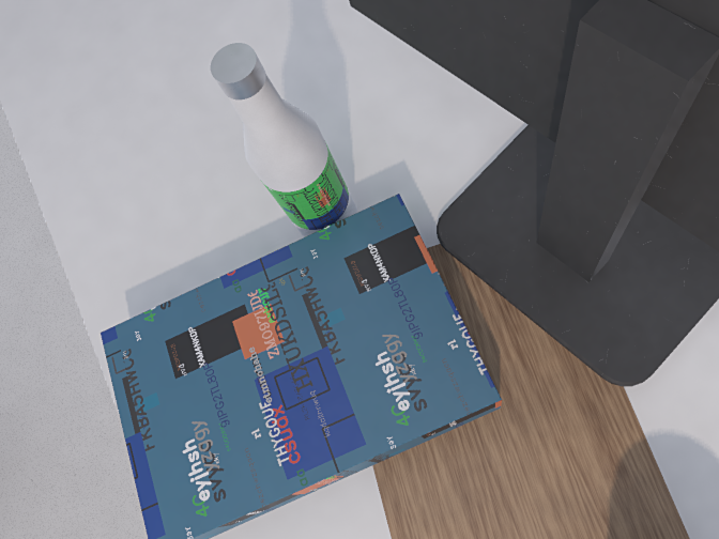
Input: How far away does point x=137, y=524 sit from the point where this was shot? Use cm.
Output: 142.1cm.
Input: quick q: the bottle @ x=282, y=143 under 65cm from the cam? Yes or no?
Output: Yes.
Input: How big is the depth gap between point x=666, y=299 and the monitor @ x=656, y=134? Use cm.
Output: 19.1cm.
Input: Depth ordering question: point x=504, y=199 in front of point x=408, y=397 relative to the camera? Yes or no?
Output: No.
